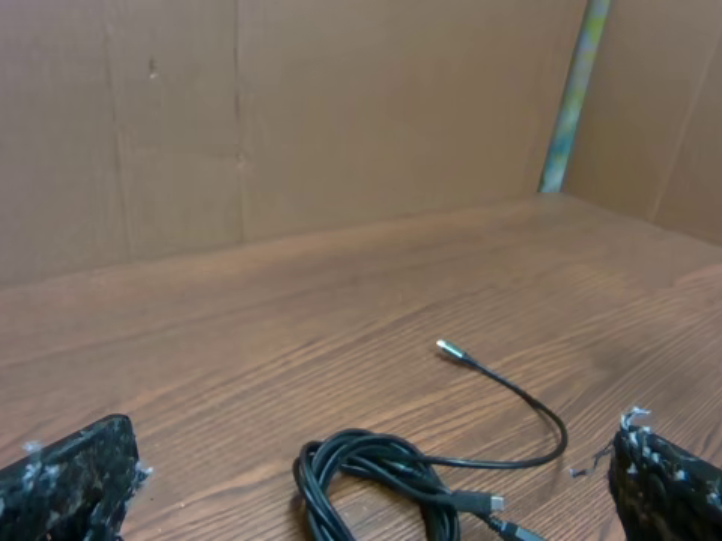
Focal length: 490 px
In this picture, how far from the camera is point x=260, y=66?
61.8 cm.

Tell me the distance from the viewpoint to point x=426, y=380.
44.6 cm.

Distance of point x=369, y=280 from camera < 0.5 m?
No.

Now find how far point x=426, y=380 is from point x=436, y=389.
1.6 cm.

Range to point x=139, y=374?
42.5 cm.

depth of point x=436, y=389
43.4 cm.

